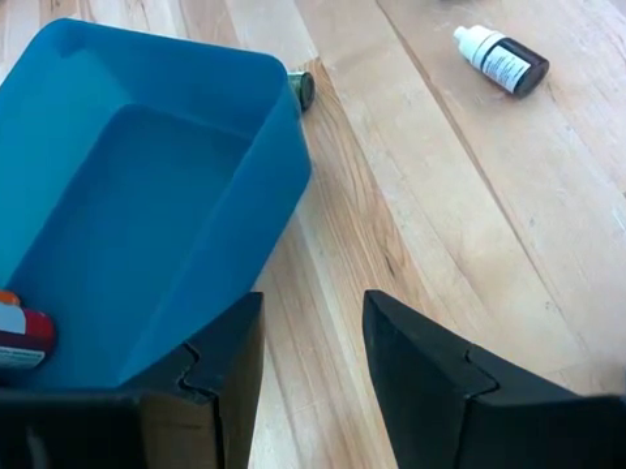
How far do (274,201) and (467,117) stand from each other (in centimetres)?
10.4

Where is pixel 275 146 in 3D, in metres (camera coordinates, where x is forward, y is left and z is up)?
(0.177, 0.016, 0.037)

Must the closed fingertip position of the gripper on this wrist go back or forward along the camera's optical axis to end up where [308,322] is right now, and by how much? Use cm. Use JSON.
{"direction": "forward", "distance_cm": 9.0}

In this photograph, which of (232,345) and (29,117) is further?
(29,117)

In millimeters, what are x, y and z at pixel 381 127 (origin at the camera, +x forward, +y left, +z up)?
(226, -35, 57)

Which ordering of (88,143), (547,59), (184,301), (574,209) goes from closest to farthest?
1. (184,301)
2. (574,209)
3. (547,59)
4. (88,143)

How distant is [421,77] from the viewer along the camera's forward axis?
23.0 centimetres

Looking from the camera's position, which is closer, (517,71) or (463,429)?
(463,429)

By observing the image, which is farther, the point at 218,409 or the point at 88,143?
the point at 88,143

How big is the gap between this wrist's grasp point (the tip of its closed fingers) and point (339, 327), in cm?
8.9

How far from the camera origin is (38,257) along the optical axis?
0.27 m

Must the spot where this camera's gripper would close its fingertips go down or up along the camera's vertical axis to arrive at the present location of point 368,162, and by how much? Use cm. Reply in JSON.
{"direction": "up", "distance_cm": 5.7}

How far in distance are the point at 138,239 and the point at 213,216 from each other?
0.11m

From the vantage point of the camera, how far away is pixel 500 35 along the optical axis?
206 millimetres

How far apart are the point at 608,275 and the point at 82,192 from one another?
0.964ft

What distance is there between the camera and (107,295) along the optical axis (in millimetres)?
238

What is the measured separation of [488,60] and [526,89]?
0.072 ft

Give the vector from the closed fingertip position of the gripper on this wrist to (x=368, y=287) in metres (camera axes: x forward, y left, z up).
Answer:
(0.088, -0.024, -0.004)

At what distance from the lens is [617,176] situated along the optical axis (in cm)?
18.5

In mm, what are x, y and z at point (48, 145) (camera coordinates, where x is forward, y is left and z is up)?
(264, 174, 59)

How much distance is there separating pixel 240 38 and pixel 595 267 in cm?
24.2

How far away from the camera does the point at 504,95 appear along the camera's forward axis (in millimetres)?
213

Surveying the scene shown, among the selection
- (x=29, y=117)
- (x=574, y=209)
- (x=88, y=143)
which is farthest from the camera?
(x=88, y=143)

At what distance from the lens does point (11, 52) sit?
0.37 metres

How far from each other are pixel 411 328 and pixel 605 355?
4.86 inches

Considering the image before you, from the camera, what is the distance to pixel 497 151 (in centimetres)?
20.4

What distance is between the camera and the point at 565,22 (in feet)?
0.71
